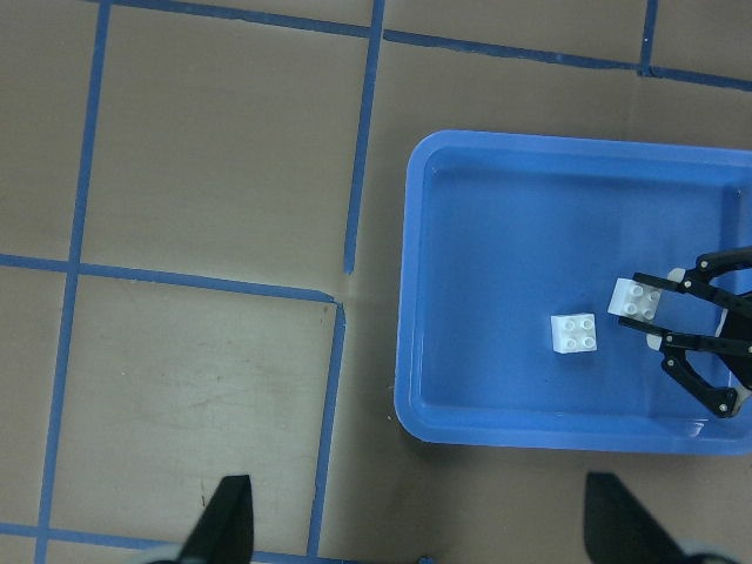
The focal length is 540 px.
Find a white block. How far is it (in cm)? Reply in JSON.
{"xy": [572, 331], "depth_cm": 47.3}
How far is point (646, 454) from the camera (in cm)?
49.8
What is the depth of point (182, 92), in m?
0.48
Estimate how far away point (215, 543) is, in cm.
11.3
